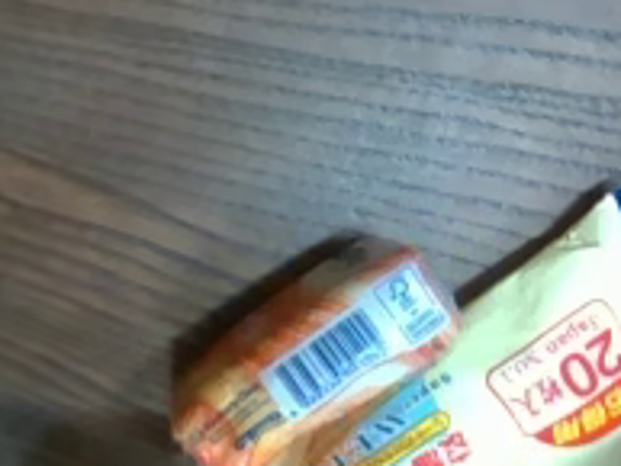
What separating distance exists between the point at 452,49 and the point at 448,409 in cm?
10.0

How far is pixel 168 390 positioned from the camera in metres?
0.305

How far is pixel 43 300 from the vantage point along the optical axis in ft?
0.980

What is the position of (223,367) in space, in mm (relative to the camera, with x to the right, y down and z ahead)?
(-22, 34, 263)

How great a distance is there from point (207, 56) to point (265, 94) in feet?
0.064

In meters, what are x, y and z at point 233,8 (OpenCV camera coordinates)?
(-0.023, -0.062, 0.302)

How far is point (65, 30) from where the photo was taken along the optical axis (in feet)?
0.969

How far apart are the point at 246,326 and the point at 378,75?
3.17 inches

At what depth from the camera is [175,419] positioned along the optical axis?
0.261 meters

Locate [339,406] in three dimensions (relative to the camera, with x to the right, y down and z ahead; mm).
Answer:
(6, 43, 259)

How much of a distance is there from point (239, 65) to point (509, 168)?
0.081 meters

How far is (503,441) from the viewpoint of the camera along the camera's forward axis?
0.281 metres

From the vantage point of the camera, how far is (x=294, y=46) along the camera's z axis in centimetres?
30.5

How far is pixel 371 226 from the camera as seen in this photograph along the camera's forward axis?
1.019ft

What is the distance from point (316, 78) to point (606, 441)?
12.6 cm

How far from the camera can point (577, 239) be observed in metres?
0.304

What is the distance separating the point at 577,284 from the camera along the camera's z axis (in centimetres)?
29.7

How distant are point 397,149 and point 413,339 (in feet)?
0.235
